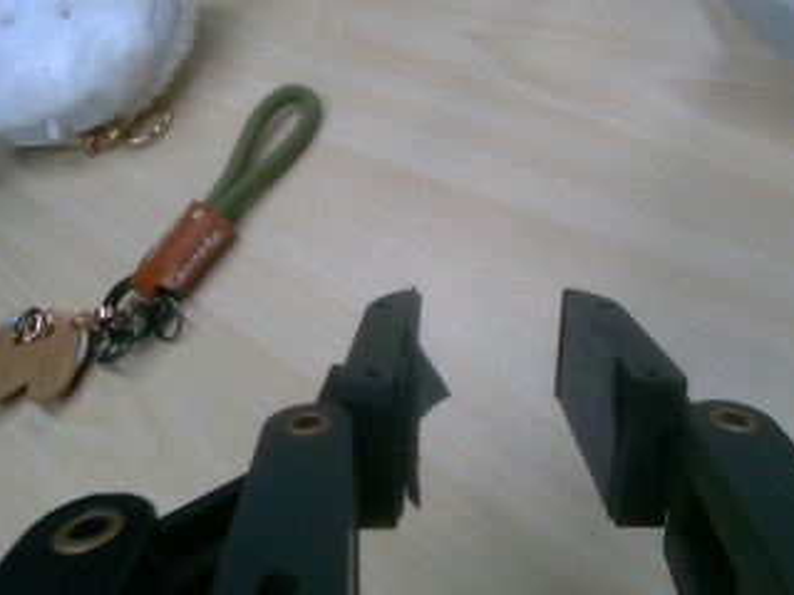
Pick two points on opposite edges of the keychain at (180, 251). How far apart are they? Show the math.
Actual size ~ 14.6 cm
Edges: (5, 400), (308, 143)
Apparent size = sqrt((308 - 5)**2 + (400 - 143)**2) = 397 px
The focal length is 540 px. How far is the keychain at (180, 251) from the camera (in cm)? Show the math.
Depth = focal length * actual size / apparent size = 540 * 14.6 / 397 = 19.9 cm
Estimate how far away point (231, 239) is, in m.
0.20
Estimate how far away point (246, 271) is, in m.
0.20
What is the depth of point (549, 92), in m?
0.20
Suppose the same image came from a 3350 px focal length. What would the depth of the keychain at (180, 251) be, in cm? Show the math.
Depth = focal length * actual size / apparent size = 3350 * 14.6 / 397 = 123.2 cm
